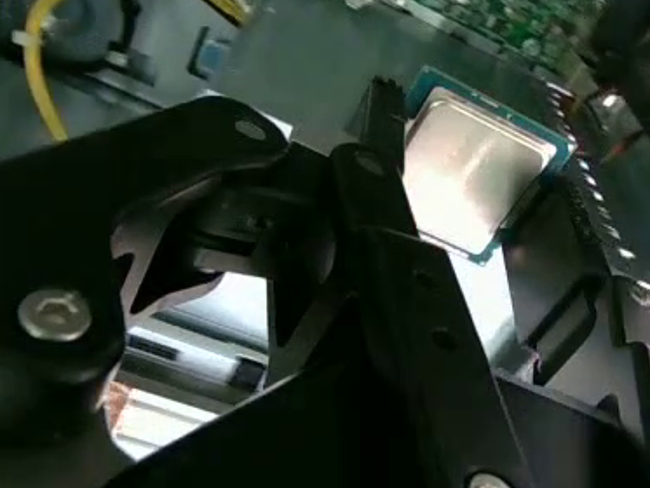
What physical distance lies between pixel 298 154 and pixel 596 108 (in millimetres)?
208

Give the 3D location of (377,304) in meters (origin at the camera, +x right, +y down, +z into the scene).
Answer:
(0.006, 0.007, 0.082)

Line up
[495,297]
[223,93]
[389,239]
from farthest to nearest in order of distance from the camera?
[495,297]
[223,93]
[389,239]

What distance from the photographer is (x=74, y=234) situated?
7.8 cm

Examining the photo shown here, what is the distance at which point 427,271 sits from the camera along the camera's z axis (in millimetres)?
89

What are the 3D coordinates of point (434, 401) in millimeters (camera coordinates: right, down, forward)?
(11, 16, 70)

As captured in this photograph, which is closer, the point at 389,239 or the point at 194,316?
the point at 389,239

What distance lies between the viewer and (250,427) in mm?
69

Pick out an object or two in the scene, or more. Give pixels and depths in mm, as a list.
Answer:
- cpu (466,157): 144 mm

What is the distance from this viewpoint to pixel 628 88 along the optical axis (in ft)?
0.720

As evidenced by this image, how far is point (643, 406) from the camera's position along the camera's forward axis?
87 millimetres

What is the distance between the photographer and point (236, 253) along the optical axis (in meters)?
0.110

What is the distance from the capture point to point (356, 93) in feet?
0.729

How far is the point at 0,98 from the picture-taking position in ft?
1.044

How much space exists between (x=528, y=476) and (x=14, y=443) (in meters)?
0.048

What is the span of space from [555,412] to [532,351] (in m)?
0.047

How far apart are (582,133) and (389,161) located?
0.195 meters

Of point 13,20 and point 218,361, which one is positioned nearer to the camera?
point 218,361
